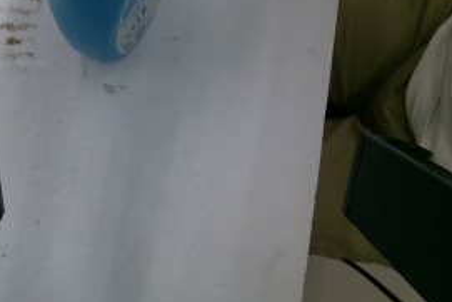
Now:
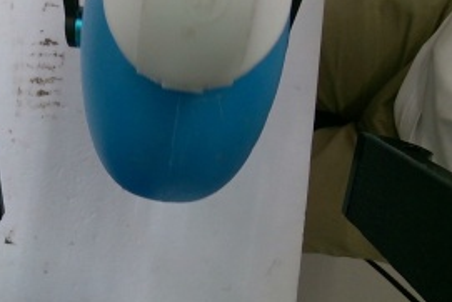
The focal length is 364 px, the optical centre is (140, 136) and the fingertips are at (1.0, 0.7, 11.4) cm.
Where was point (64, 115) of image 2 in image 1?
[37, 69]
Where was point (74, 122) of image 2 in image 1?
[49, 77]
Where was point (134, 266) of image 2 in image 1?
[111, 252]
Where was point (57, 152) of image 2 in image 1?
[26, 112]
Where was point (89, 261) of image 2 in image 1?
[57, 244]
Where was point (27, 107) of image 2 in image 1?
out of view
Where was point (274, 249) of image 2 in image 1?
[277, 238]
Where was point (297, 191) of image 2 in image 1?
[307, 170]
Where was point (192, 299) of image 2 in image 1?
[179, 295]
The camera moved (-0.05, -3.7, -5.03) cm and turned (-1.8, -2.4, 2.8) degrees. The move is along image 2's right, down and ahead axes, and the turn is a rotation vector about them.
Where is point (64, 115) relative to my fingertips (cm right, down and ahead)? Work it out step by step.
Match in image 1: (37, 69)
Lens distortion: small
With the camera's turn undone = (37, 69) rotated by (1.8, 2.4, -2.8) degrees = (49, 63)
Shift in y = 63 - 115 = -52 px
Pixels from centre = 63 - 136 = -73 px
Depth = (focal length * move down - pixels from centre * move ahead) / shift = (364 * (-3.7) - (-73) * (-5.03)) / (-52) = (-1346.8 - 367.19) / (-52) = -1713.99 / (-52) = 33.0 cm
Right of the camera = (x - centre x) * depth / focal length = (64 - 140) * 33.0 / 364 = -6.9 cm
Down from the camera = (y - centre y) * depth / focal length = (115 - 136) * 33.0 / 364 = -1.9 cm
Offset = (right, down, depth) - fingertips = (-6.9, -1.9, 33.0) - (1.0, 0.7, 11.4) = (-7.9, -2.6, 21.6) cm
Between the fingers? no
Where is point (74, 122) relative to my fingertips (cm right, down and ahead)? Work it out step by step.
Match in image 1: (49, 77)
Lens distortion: small
With the camera's turn undone = (49, 77) rotated by (1.8, 2.4, -2.8) degrees = (62, 70)
Shift in y = 70 - 122 = -52 px
Pixels from centre = 70 - 136 = -66 px
Depth = (focal length * move down - pixels from centre * move ahead) / shift = (364 * (-3.7) - (-66) * (-5.03)) / (-52) = (-1346.8 - 331.98) / (-52) = -1678.78 / (-52) = 32.3 cm
Right of the camera = (x - centre x) * depth / focal length = (74 - 140) * 32.3 / 364 = -5.9 cm
Down from the camera = (y - centre y) * depth / focal length = (122 - 136) * 32.3 / 364 = -1.2 cm
Offset = (right, down, depth) - fingertips = (-5.9, -1.2, 32.3) - (1.0, 0.7, 11.4) = (-6.9, -1.9, 20.9) cm
Between the fingers? no
